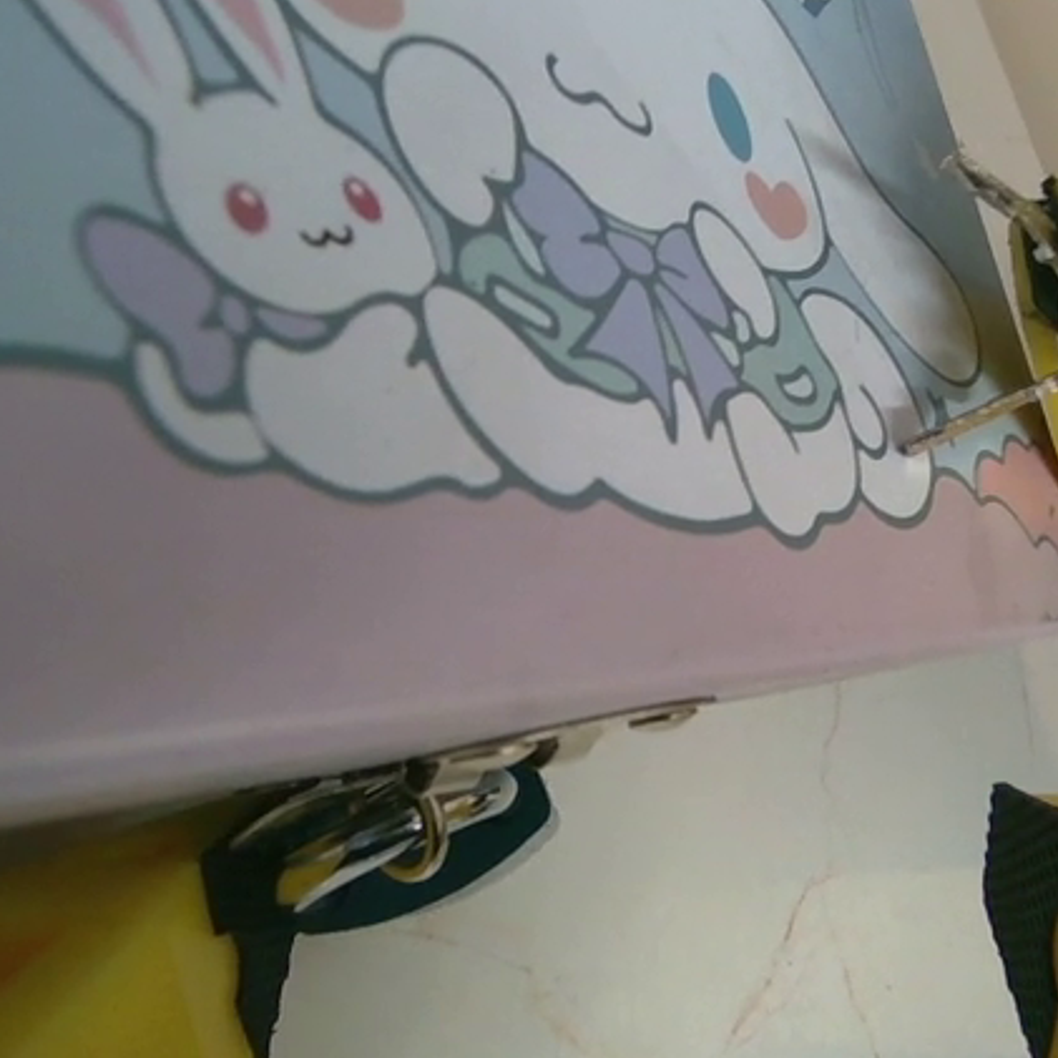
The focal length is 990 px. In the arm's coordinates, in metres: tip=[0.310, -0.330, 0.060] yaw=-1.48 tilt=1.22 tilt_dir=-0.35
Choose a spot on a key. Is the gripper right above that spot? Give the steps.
Key: at (986, 410)
Where the gripper would land: (386, 885)
Offset right in the picture ≈ 0.008 m
Offset up in the picture ≈ 0.036 m
Picture right, in the arm's axes = (cos(yaw), sin(yaw)) = (cos(-1.48), sin(-1.48)) = (0.091, -0.996)
Picture up, in the arm's axes = (-sin(yaw), cos(yaw)) = (0.996, 0.091)
Move = offset right × picture right + offset up × picture up = 0.008 × (0.091, -0.996) + 0.036 × (0.996, 0.091) = (0.037, -0.005) m
Target = tip + move = (0.310, -0.330) + (0.037, -0.005) = (0.347, -0.335) m
Distance to move = √(0.037² + (-0.005)²) = 0.037 m
Lined up (within 0.02 m)? 0.037 ≥ 0.02, so no
